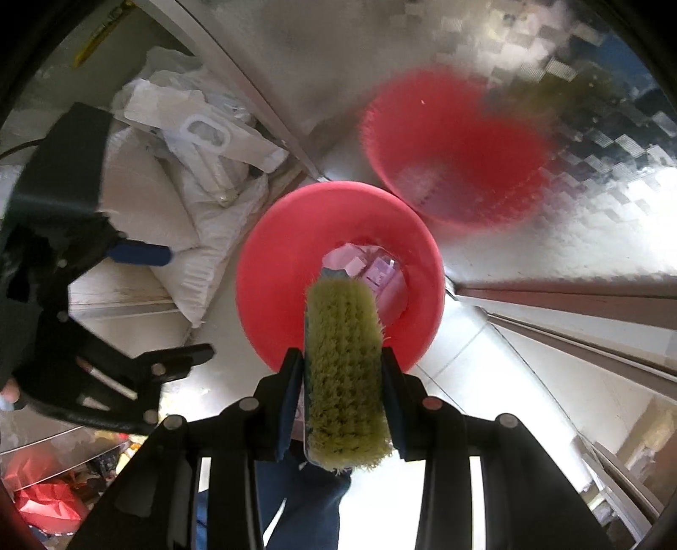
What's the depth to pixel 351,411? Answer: Roughly 0.096 meters.
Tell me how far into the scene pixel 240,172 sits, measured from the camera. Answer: Roughly 0.310 meters.
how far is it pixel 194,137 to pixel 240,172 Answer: Roughly 0.089 meters.
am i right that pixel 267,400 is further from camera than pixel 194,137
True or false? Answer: False.
